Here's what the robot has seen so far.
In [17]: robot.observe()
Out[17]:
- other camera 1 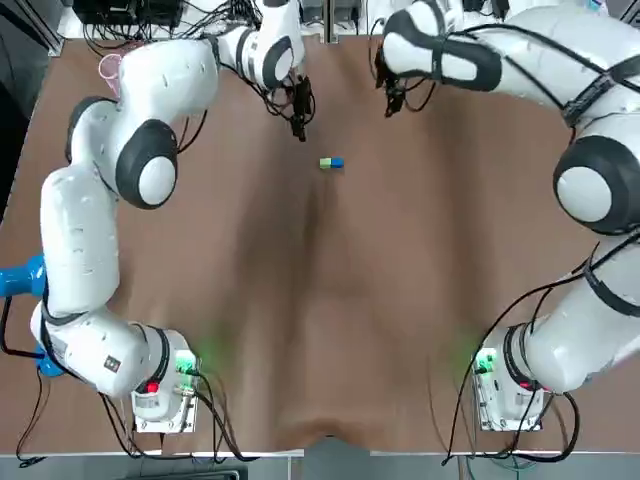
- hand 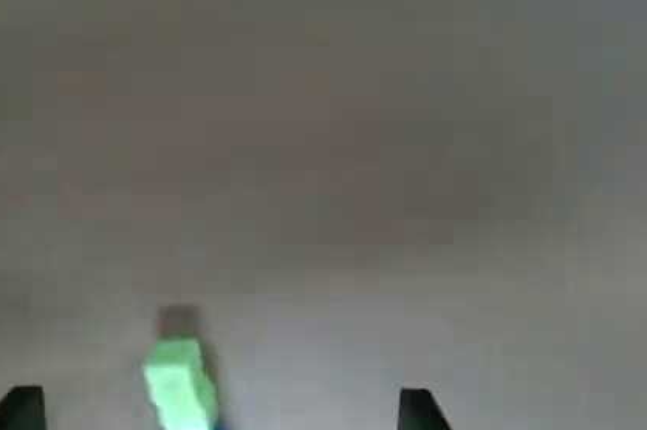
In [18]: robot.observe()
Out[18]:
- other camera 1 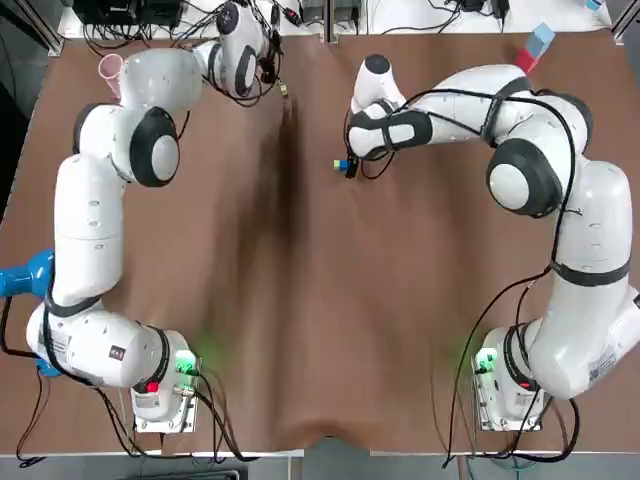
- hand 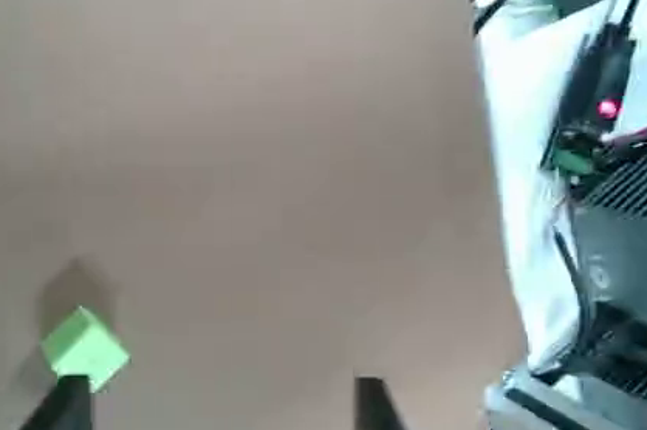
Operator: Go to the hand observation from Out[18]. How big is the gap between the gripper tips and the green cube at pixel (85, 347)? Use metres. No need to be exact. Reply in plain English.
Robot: From the end effector fingertips to the green cube at pixel (85, 347) it is 0.06 m.
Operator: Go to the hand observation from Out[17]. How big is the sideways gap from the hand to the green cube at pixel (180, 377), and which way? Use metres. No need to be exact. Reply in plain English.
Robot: The horizontal offset in the image from the tool tip to the green cube at pixel (180, 377) is 0.03 m left.
